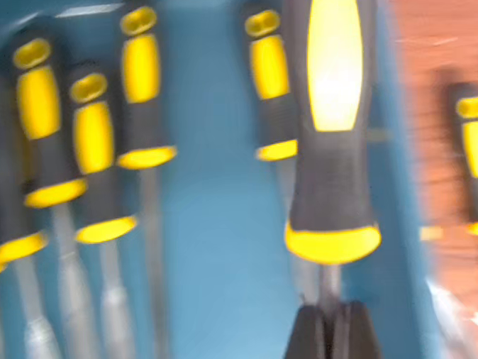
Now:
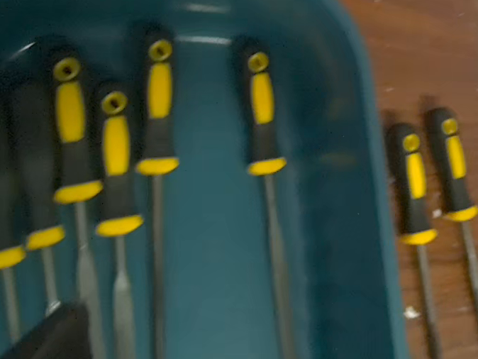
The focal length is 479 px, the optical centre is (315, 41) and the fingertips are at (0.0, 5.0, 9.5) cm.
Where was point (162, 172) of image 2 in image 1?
[152, 164]
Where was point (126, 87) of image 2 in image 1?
[106, 68]
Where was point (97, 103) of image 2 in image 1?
[68, 90]
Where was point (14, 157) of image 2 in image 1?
out of view
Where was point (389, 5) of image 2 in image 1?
out of view
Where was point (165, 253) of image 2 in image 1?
[165, 258]
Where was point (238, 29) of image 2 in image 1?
out of view
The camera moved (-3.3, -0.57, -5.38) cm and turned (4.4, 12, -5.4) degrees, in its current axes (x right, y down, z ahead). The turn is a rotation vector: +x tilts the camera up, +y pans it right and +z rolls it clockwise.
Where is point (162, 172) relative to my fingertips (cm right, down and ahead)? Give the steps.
In image 1: (152, 164)
Lens distortion: small
With the camera's turn undone = (152, 164) rotated by (-4.4, -12, 5.4) degrees = (9, 196)
Shift in x = 9 − 162 = -153 px
Pixels from centre = 9 − 315 = -306 px
Depth = (focal length × move right − pixels from centre × move ahead) ÷ shift = (479 × (-3.3) − (-306) × (-5.38)) ÷ (-153) = (-1580.7 − 1646.28) ÷ (-153) = -3226.98 ÷ (-153) = 21.1 cm
Right of the camera ≈ -6.8 cm
Down from the camera ≈ 5.4 cm
From the fingertips = (right, down, depth) − fingertips = (-6.8, 5.4, 21.1) − (0.0, 5.0, 9.5) = (-6.8, 0.4, 11.6) cm
Between the fingers? no
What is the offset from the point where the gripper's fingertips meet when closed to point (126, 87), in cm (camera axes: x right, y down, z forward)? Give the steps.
In image 1: (106, 68)
Lens distortion: small
With the camera's turn undone = (106, 68) rotated by (-4.4, -12, 5.4) degrees = (-33, 83)
Shift in x = -33 − 126 = -159 px
Pixels from centre = -33 − 315 = -348 px
Depth = (focal length × move right − pixels from centre × move ahead) ÷ shift = (479 × (-3.3) − (-348) × (-5.38)) ÷ (-159) = (-1580.7 − 1872.24) ÷ (-159) = -3452.94 ÷ (-159) = 21.7 cm
Right of the camera ≈ -8.6 cm
Down from the camera ≈ 1.9 cm
From the fingertips = (right, down, depth) − fingertips = (-8.6, 1.9, 21.7) − (0.0, 5.0, 9.5) = (-8.6, -3.1, 12.2) cm
Between the fingers? no
